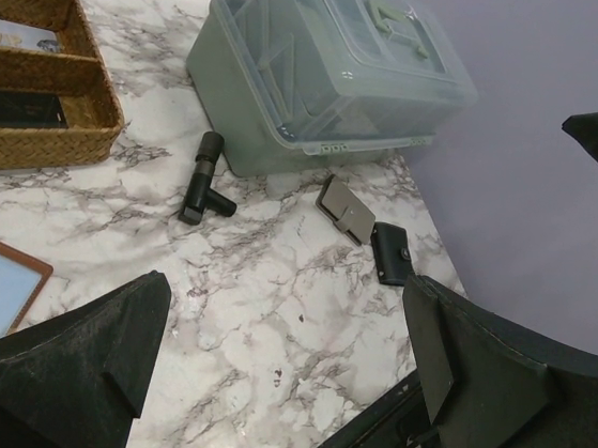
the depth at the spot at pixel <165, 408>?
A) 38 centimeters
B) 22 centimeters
A
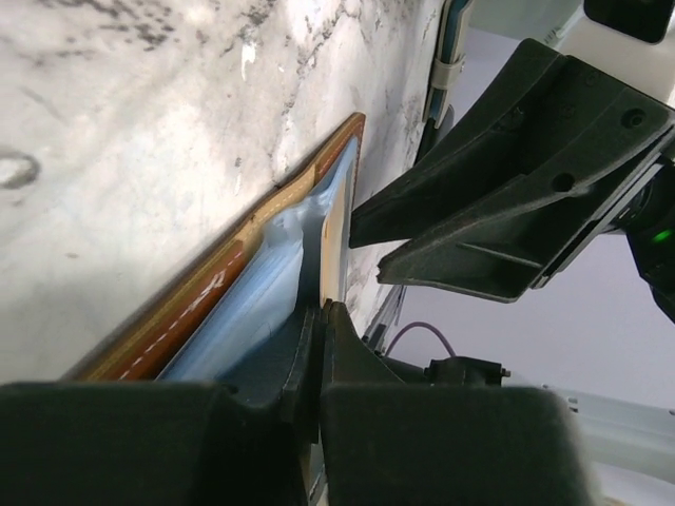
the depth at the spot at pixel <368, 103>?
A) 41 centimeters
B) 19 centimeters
B
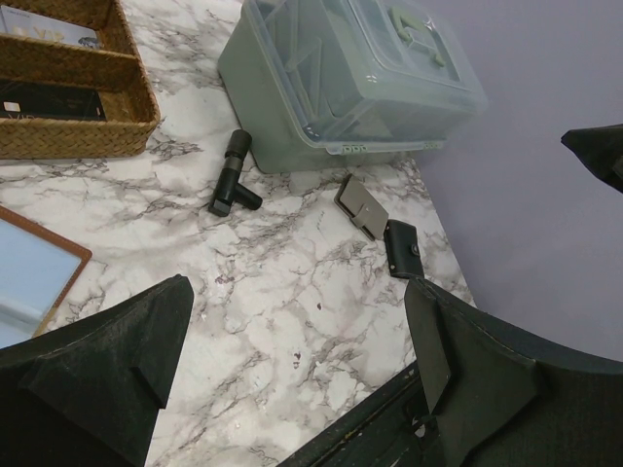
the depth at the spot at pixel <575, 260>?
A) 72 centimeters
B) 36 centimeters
A
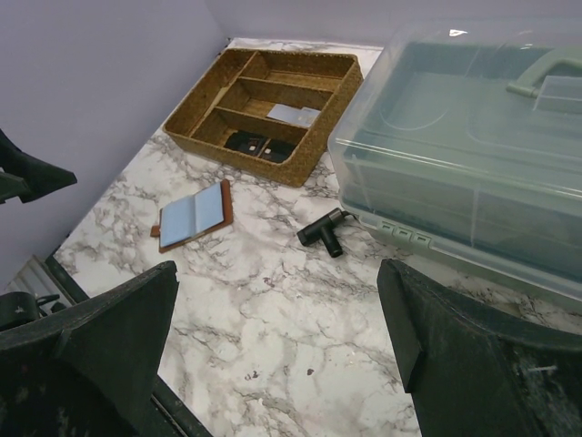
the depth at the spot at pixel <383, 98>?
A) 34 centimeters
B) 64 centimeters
A
